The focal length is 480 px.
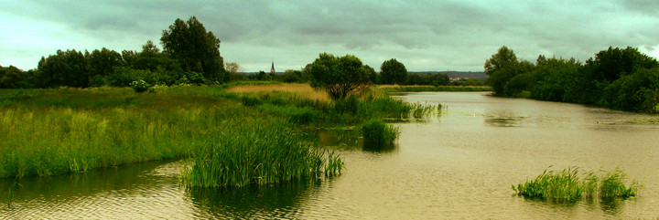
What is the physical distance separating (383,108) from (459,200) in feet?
67.4

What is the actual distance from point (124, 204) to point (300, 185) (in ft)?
11.7

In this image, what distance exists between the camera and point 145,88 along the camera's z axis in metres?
34.6

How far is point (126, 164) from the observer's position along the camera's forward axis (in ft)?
40.8

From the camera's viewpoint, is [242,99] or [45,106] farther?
[242,99]

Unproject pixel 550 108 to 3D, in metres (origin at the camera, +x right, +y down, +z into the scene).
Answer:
(19.59, -0.16, 42.12)

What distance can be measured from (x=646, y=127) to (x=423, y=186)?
763 inches

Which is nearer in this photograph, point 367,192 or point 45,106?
point 367,192

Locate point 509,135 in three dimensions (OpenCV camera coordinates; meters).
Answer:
(7.74, 1.10, 20.47)

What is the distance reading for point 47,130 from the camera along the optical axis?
13.1 meters

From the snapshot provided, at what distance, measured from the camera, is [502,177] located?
37.7ft

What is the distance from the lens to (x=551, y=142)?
18047 mm

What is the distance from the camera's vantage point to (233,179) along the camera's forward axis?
397 inches

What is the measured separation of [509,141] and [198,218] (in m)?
13.6

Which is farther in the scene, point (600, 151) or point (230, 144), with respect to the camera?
point (600, 151)

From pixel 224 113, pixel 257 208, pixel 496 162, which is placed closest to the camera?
pixel 257 208

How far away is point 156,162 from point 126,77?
35.9 meters

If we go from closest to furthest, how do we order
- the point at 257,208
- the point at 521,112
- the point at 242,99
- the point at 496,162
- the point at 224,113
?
the point at 257,208, the point at 496,162, the point at 224,113, the point at 242,99, the point at 521,112

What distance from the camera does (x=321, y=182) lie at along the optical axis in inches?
429

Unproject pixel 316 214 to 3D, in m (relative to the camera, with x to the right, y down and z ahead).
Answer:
(-0.23, 1.86, 8.40)

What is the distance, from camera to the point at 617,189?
31.0ft

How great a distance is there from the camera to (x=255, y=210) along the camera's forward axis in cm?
861

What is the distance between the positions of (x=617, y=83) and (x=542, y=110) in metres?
9.98
